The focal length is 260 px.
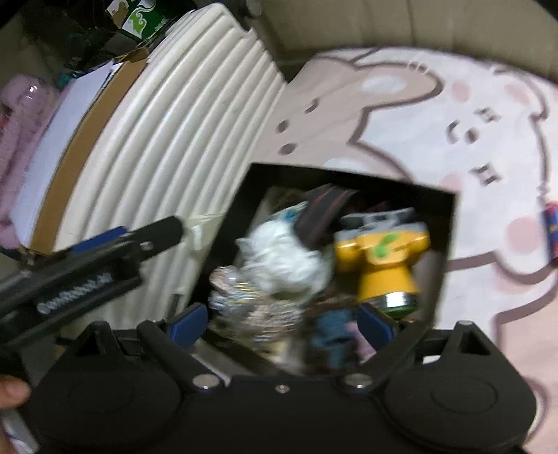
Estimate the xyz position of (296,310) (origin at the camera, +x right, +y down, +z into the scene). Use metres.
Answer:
(0.010, 0.053, 0.206)

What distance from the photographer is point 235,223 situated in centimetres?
25.3

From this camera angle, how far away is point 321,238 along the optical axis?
20.7cm

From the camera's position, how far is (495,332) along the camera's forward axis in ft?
0.554

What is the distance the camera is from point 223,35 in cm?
25.8

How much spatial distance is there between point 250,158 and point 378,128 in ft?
0.613

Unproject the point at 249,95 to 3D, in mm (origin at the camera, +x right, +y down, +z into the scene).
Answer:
(-51, -219, 338)

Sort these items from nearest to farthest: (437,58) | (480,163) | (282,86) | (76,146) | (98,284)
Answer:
1. (98,284)
2. (76,146)
3. (480,163)
4. (437,58)
5. (282,86)

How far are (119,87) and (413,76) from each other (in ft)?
1.259

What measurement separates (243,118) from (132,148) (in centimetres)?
18.0

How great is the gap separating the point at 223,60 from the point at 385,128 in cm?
22.9

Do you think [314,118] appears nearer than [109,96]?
No

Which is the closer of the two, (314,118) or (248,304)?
(248,304)

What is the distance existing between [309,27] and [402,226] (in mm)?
418

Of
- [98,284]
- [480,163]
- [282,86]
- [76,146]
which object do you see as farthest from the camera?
[282,86]

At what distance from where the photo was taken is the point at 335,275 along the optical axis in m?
0.234

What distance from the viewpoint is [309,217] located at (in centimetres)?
20.7

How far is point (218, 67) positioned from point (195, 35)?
0.057 m

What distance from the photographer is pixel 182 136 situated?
263mm

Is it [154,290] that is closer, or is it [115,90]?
[115,90]

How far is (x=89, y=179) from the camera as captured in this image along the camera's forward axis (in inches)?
7.36

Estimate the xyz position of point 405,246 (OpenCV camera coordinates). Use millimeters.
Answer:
(91, 1, 181)

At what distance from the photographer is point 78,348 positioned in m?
0.060
